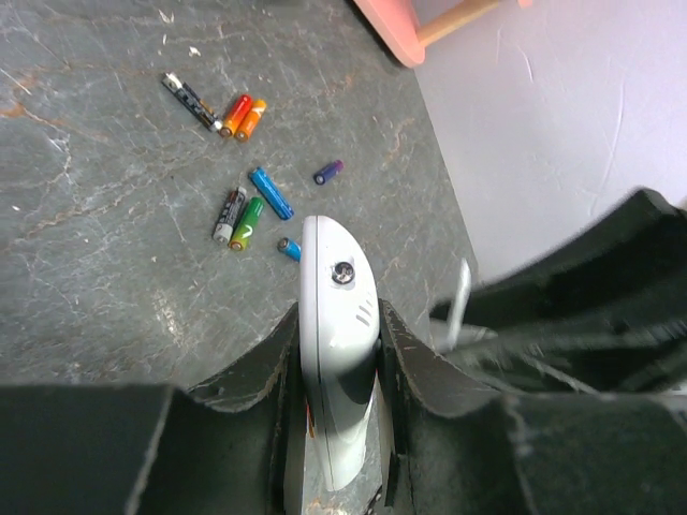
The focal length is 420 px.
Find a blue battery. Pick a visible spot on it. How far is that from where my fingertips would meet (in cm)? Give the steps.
Where the fingertips would meet: at (343, 313), depth ≈ 14.9 cm
Blue battery: at (259, 176), depth ≈ 29.5 cm
Ahead = object depth - fingertip depth = 29.5 - 14.9 = 14.6 cm
Right of the fingertips ≈ -6.1 cm
Down from the fingertips ≈ -7.7 cm
Straight-line distance = sqrt(ahead^2 + right^2 + down^2) = sqrt(14.6^2 + (-6.1)^2 + (-7.7)^2) = 17.6 cm
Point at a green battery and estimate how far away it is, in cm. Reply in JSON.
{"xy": [247, 225], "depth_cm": 27.1}
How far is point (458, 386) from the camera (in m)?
0.080
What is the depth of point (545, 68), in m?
0.647
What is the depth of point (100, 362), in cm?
18.6
